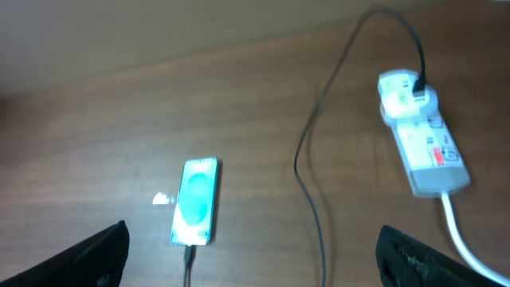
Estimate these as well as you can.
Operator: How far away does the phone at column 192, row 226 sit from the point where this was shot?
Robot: about 41.5cm
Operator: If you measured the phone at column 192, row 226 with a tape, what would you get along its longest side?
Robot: about 14.8cm
